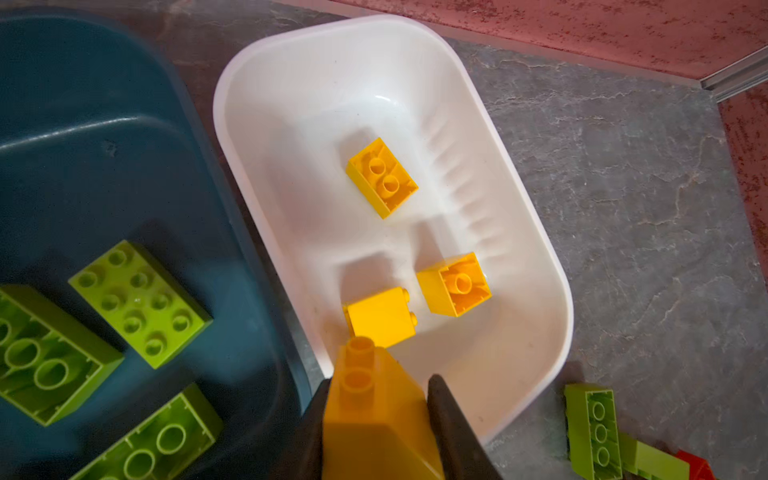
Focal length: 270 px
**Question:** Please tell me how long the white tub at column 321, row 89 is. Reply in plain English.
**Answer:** 0.243 m or so.

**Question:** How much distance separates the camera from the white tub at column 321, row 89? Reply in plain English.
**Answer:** It's 0.200 m away.

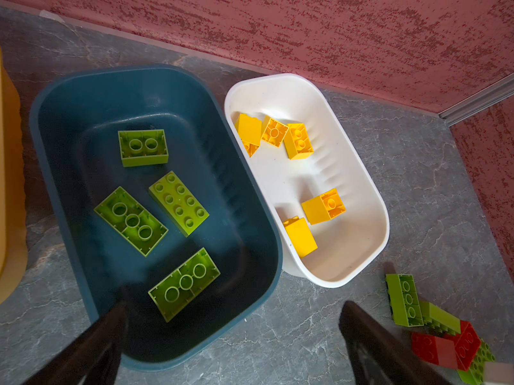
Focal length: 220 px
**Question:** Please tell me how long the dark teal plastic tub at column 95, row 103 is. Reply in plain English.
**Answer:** 0.242 m or so.

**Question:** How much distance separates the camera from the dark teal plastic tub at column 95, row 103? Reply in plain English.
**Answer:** It's 0.223 m away.

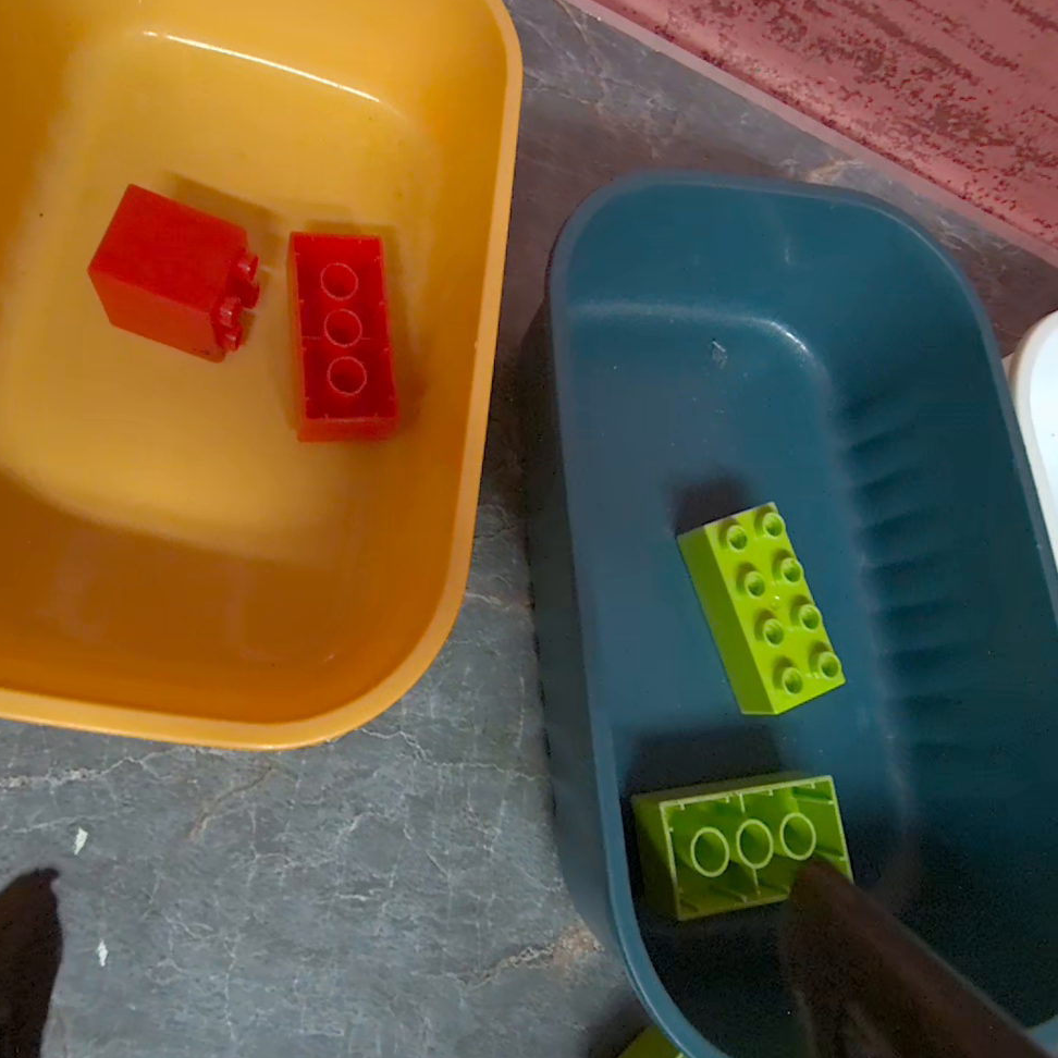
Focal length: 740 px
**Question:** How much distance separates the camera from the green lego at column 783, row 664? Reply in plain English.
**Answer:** It's 0.253 m away.

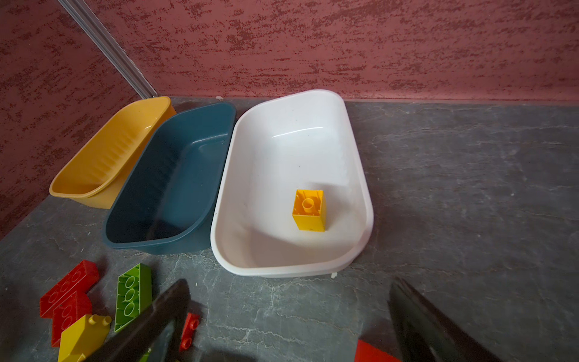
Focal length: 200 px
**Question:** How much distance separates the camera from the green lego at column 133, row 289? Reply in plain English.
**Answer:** It's 0.252 m away.

